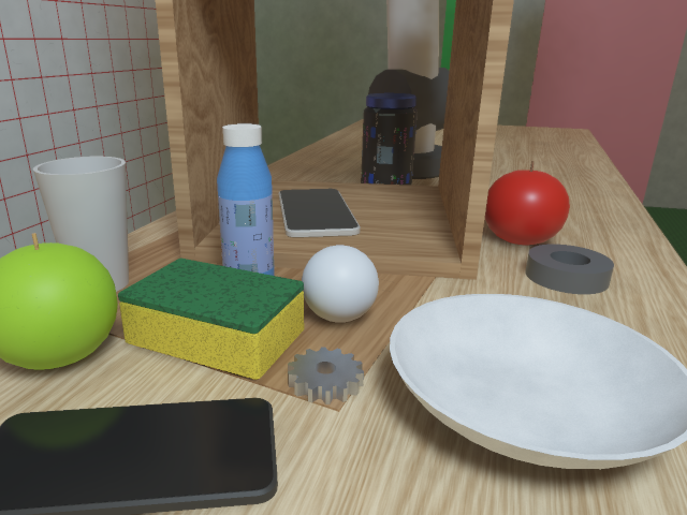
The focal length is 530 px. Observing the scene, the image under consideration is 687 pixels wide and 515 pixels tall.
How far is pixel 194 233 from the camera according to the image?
0.48m

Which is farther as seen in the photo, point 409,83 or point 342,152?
point 342,152

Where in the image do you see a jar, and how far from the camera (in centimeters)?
(389, 138), 69.7 centimeters

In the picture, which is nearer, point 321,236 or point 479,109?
point 479,109

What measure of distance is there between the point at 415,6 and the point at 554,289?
48.7 cm

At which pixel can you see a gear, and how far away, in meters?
(323, 385), 0.305 meters

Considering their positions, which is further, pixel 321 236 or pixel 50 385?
pixel 321 236

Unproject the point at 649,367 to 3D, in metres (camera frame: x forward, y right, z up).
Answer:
(0.310, 0.171, -0.062)

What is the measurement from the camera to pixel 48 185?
0.37 meters

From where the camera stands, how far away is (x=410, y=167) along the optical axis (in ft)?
2.39

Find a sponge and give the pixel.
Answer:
(214,315)

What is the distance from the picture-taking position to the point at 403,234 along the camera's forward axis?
0.53 m

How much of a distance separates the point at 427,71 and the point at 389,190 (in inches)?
8.56

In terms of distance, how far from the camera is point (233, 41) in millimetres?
568

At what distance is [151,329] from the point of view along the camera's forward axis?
33.8 centimetres

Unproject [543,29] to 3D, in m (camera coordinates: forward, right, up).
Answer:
(1.604, 0.587, 0.673)

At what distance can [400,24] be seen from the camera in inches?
30.09

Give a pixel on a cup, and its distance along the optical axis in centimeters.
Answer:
(89, 208), 38.5 centimeters

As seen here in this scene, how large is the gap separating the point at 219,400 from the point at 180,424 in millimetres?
26

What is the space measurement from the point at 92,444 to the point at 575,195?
676mm

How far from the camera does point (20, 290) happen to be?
286 millimetres
